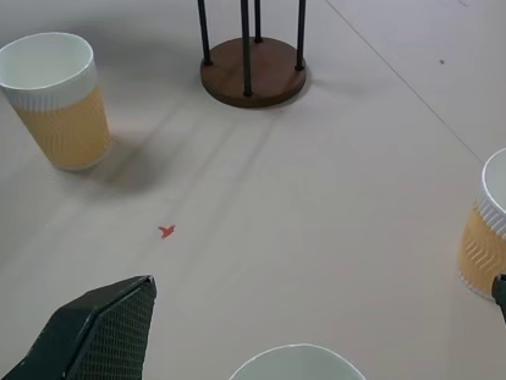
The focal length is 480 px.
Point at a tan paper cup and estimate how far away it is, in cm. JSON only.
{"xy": [44, 72], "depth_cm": 37.6}
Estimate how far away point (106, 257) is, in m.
0.344
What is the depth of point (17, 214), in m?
0.368
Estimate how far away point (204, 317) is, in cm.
31.7
